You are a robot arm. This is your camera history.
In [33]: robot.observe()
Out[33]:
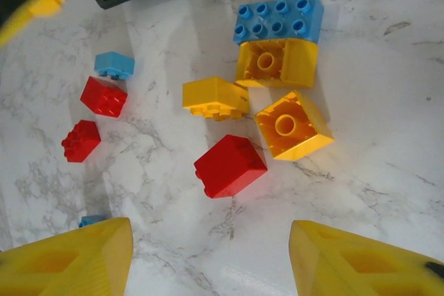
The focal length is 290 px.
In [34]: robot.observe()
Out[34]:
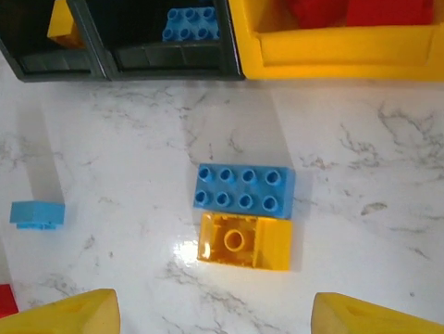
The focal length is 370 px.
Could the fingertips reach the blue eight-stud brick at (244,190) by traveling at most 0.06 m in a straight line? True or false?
False.
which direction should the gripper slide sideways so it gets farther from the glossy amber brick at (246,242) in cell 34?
Left.
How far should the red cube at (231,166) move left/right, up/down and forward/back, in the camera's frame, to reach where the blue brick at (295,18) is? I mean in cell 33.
Right by 0.045 m, up by 0.106 m and forward by 0.001 m.
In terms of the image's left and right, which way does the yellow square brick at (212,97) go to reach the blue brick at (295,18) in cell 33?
Right.
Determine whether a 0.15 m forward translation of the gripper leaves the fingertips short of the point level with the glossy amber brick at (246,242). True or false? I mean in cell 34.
False.
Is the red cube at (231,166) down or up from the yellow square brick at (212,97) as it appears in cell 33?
Down.
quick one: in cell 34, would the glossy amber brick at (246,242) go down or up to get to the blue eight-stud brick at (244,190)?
Up.
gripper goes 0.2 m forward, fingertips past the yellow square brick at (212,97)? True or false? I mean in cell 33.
True.
